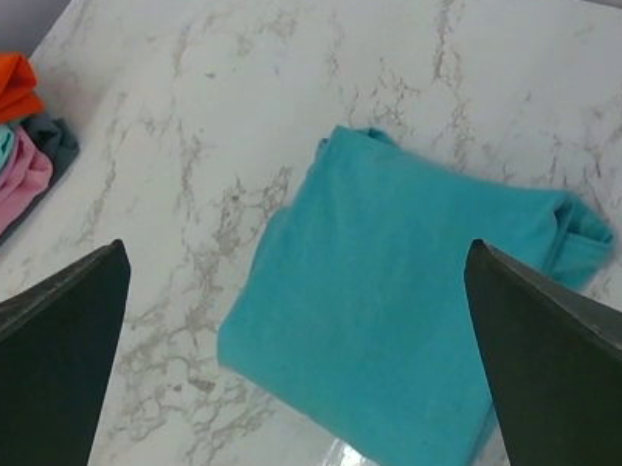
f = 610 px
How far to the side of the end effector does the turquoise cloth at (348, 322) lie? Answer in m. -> right: 0.03 m
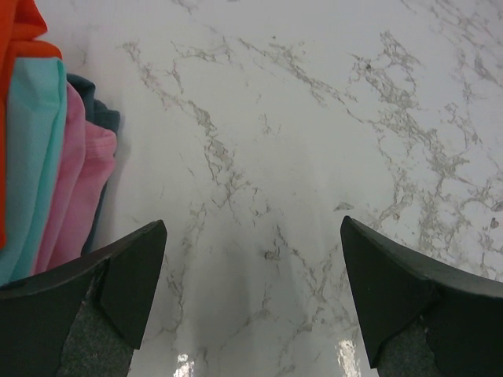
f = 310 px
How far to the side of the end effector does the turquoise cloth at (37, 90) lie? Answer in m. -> left: 0.11 m
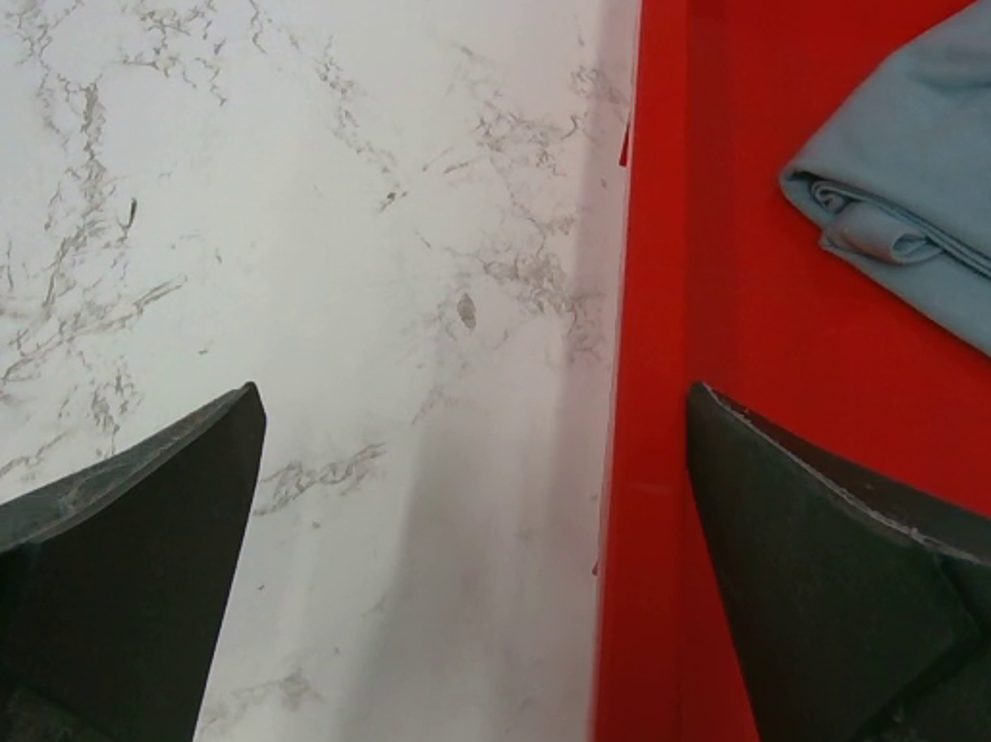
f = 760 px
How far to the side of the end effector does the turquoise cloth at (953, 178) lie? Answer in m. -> right: 0.16 m
